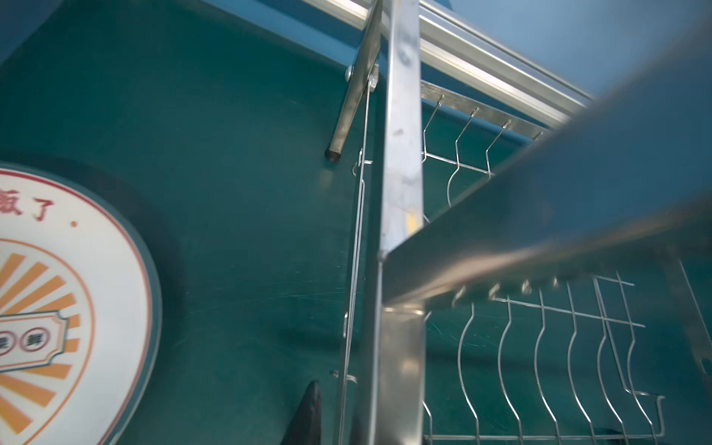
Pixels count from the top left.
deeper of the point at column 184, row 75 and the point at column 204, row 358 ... point at column 184, row 75
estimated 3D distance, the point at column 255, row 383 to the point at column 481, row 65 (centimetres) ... 30.6
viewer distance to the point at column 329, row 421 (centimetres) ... 16.8
